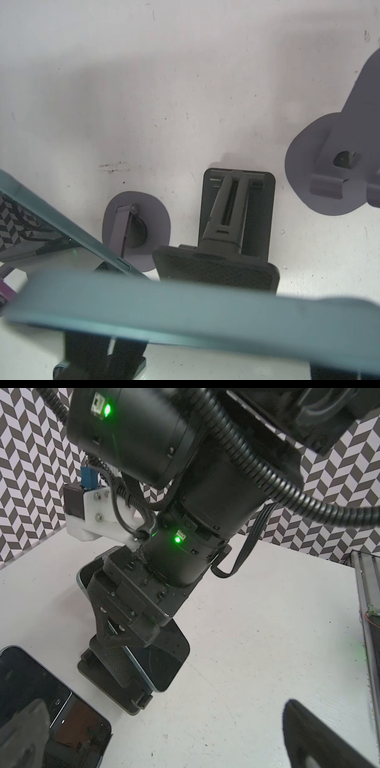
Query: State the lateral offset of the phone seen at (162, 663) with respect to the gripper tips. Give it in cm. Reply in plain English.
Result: Probably 0.5 cm to the right.
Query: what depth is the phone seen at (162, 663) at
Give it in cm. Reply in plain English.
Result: Around 25.2 cm.
